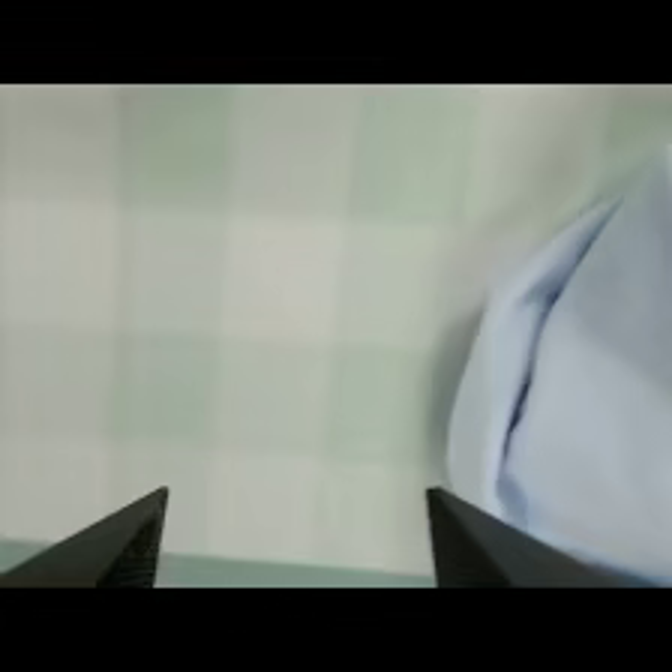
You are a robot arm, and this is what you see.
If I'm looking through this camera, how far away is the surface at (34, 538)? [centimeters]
It's roughly 27.6 cm from the lens.

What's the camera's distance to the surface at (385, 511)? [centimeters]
That's 26.5 cm.

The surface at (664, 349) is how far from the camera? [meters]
Its depth is about 0.239 m.

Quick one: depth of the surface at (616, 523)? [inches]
About 10.1 in from the camera.

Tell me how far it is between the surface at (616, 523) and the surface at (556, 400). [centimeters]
Roughly 5.3 cm in a straight line.

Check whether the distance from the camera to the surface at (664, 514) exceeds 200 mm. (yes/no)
yes

